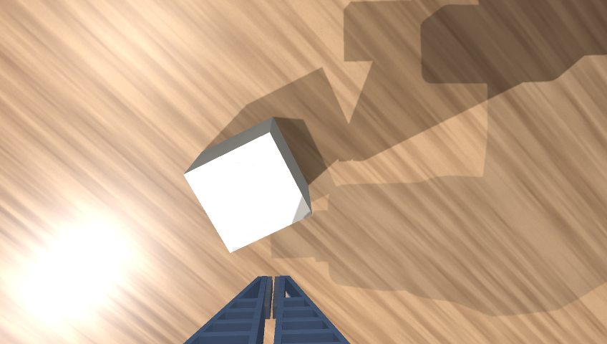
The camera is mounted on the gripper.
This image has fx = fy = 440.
the cube at (250,185) distance from lens:
18.5 centimetres
the spot at pixel (205,122) z-depth:
21.8 centimetres
depth of the spot at pixel (168,192):
22.8 centimetres
distance camera to the spot at pixel (379,113):
22.0 centimetres
point-to-point distance the spot at pixel (495,97)–the cube at (250,185):
13.1 centimetres
